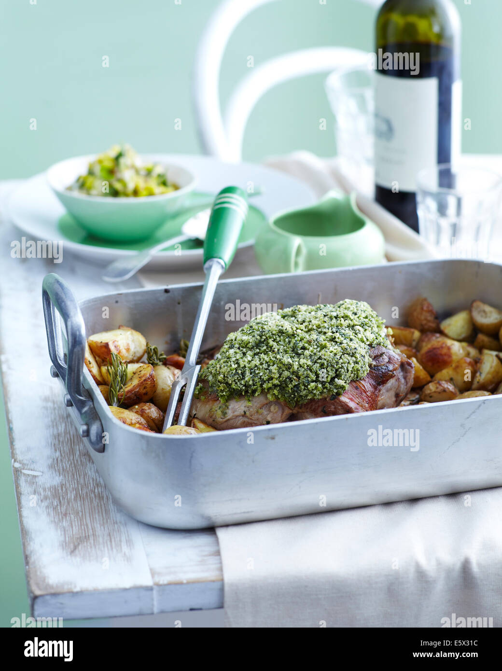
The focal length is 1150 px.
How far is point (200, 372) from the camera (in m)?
0.815
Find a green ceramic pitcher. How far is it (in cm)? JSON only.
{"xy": [320, 237], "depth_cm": 98.3}
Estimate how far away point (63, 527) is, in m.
0.759
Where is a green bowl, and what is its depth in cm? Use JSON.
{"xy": [118, 208], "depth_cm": 106.2}
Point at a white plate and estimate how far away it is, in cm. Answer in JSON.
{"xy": [211, 180], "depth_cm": 122.4}
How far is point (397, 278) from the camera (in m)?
0.917
